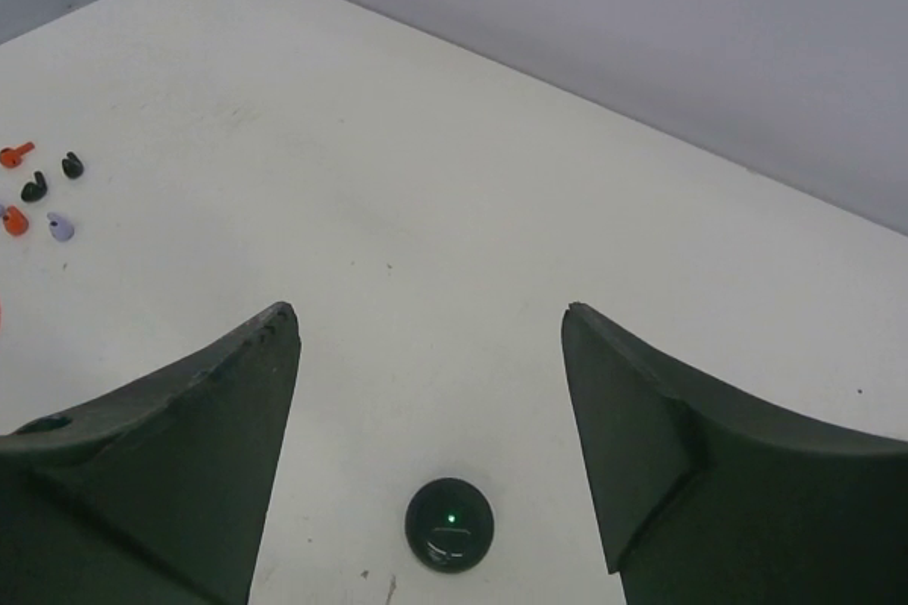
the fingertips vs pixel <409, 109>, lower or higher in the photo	Lower.
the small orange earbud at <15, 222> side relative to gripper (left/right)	Left.
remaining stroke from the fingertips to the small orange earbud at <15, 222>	20.9 centimetres.
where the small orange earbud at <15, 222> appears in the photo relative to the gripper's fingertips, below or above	Above.
